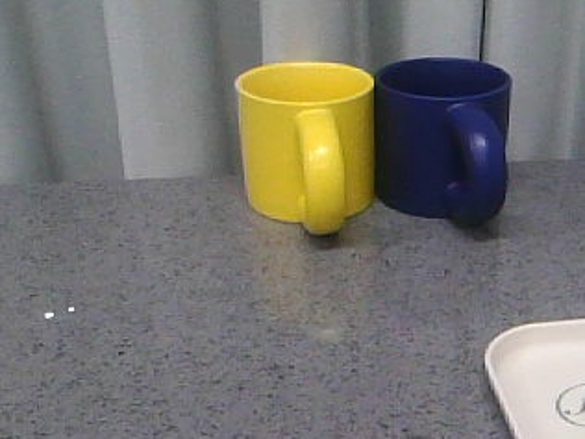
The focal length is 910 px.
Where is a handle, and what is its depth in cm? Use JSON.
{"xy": [476, 199], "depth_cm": 55.1}
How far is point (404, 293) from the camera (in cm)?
51.0
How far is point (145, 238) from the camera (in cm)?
57.0
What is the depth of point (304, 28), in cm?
61.4
